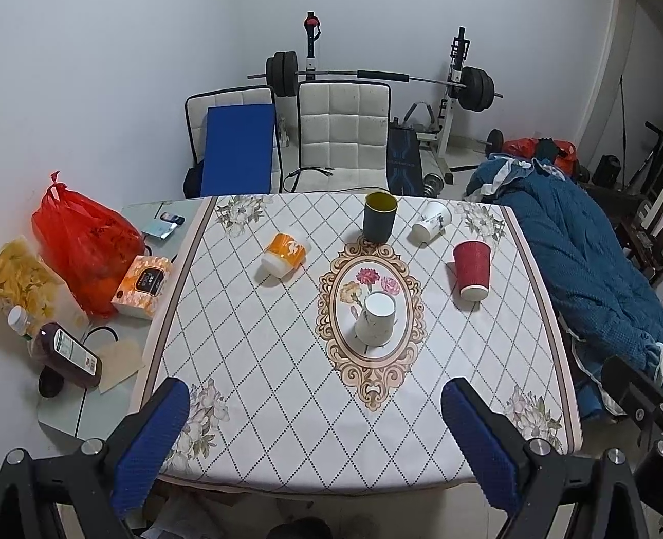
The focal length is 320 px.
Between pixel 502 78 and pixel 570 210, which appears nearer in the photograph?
pixel 570 210

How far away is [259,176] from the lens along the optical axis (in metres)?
1.198

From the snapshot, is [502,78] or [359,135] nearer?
[359,135]

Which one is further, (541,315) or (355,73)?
(355,73)

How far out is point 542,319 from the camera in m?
0.591

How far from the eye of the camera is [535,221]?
4.494 feet

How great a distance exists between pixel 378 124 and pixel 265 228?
833 millimetres

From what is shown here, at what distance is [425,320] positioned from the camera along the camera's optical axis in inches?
23.38

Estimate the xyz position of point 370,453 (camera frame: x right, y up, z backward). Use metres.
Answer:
(0.066, -0.289, -0.437)

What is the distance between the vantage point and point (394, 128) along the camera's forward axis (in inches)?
82.90

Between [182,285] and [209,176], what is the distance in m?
0.709

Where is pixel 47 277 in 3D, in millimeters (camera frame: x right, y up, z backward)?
(-547, -6, -425)

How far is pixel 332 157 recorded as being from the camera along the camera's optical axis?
138.1 cm

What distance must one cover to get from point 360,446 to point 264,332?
0.883 feet

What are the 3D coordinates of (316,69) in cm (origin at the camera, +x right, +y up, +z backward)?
(-8.3, 135.7, -182.4)

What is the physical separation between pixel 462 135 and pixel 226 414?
8.784 ft

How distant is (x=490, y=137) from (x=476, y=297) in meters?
2.316

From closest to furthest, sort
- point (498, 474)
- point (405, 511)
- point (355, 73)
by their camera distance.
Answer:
1. point (498, 474)
2. point (405, 511)
3. point (355, 73)

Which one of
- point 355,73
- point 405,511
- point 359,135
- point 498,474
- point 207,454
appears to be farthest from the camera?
point 355,73

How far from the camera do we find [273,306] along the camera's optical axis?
608 mm

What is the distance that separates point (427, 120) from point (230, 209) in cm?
204.4

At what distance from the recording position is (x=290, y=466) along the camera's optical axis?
0.420 meters

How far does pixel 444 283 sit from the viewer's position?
0.649m
